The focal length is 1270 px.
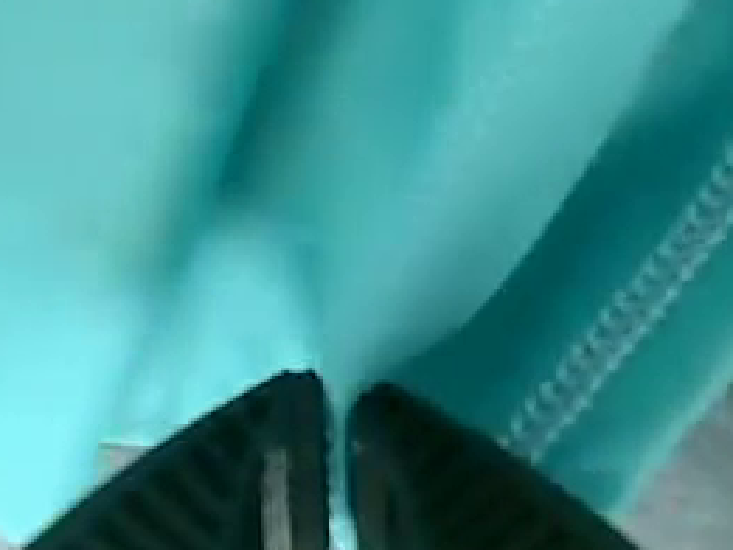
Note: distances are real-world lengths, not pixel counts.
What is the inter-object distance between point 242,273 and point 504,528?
4.3 centimetres

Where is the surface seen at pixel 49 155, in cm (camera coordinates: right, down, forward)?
(-3.2, -1.2, 12.7)

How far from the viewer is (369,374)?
13.3cm

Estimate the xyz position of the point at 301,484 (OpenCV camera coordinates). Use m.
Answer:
(-0.006, 0.019, 0.121)

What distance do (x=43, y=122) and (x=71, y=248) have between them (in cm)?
1.3

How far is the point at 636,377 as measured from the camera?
13.2cm

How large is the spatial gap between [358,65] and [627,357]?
0.133 feet

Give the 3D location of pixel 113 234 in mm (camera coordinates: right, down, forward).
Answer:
(-26, -4, 131)

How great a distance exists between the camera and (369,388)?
0.13m

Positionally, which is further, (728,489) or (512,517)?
(728,489)

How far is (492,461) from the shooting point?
0.12 meters

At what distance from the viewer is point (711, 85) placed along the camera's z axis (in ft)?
0.41

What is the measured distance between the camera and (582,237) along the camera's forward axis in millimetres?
131

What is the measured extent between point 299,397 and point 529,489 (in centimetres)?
2.5

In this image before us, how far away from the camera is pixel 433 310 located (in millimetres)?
132

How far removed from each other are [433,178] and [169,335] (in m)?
0.03

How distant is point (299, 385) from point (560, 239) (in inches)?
1.22

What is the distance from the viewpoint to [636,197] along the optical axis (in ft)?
0.42

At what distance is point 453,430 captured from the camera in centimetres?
12.0
